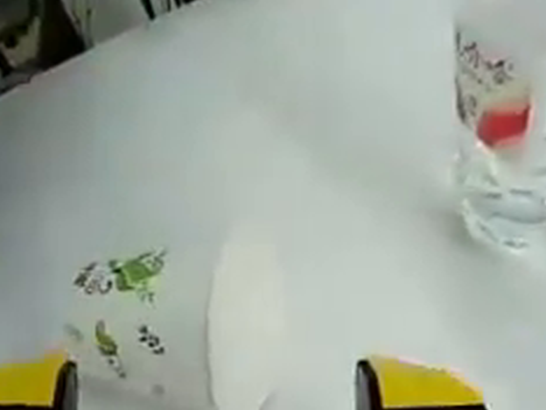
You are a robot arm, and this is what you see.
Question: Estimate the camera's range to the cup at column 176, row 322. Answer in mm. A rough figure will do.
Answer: 157

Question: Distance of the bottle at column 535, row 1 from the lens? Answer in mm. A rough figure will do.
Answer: 114

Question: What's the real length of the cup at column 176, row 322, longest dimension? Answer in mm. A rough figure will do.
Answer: 90

